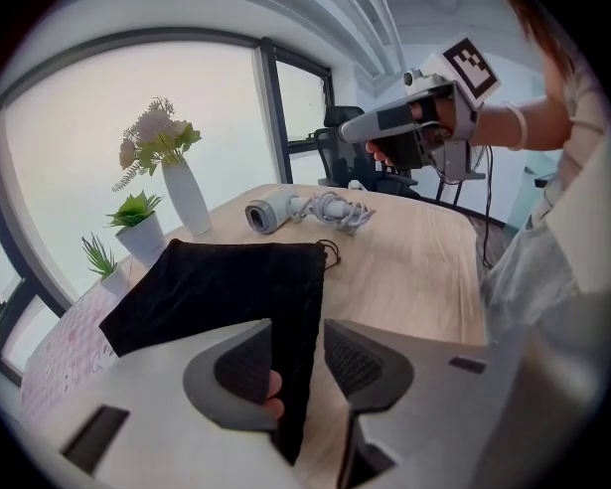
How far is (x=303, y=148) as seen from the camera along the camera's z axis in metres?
1.259

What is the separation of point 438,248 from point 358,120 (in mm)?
240

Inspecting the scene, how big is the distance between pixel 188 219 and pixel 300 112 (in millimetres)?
1442

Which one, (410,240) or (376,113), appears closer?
(376,113)

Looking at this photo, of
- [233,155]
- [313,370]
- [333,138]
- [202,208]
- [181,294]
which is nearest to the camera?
[313,370]

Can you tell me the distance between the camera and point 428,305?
14.0 cm

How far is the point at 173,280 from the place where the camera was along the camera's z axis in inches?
7.93

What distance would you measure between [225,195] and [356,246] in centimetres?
96.8

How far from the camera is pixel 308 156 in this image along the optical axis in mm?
1365

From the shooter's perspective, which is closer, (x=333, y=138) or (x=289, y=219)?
(x=289, y=219)

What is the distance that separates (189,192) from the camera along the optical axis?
0.283 m

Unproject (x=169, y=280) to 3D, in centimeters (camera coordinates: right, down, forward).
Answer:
(-23.7, 6.3, 20.2)

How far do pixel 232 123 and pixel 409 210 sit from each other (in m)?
1.108

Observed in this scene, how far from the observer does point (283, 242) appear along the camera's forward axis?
10.64 inches

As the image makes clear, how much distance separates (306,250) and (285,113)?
1.372m

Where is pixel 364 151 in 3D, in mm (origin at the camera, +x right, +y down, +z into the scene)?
(494, -780, 1098)

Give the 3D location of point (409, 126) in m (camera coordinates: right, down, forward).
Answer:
(0.104, -0.116, 0.108)

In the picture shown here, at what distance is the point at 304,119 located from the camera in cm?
118.8

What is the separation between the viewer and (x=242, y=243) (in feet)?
0.928

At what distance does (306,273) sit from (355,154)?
4.169 ft

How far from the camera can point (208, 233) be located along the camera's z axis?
1.112ft

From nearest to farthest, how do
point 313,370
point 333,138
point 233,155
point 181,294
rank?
point 313,370 < point 181,294 < point 233,155 < point 333,138
